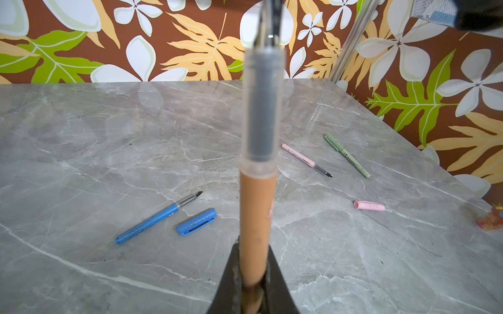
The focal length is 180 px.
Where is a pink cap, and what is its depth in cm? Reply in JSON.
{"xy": [360, 204], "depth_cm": 33.3}
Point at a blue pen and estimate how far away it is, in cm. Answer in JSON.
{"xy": [175, 206], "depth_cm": 26.7}
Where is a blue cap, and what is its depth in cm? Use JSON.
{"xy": [191, 226], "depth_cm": 25.0}
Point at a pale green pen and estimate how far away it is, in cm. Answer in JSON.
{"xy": [329, 138], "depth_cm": 45.9}
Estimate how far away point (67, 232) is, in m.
0.225
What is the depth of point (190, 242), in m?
0.245
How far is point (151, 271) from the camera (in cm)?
21.5
